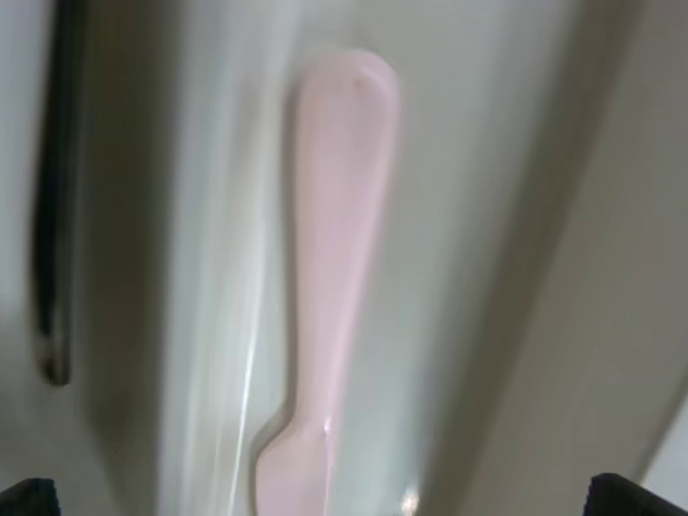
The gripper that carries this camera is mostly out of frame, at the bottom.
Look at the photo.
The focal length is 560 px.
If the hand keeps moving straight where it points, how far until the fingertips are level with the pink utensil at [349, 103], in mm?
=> I'd say 57 mm.
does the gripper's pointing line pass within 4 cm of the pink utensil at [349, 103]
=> no
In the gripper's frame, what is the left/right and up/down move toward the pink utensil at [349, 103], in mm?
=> The gripper should go 6 mm right and 59 mm up.
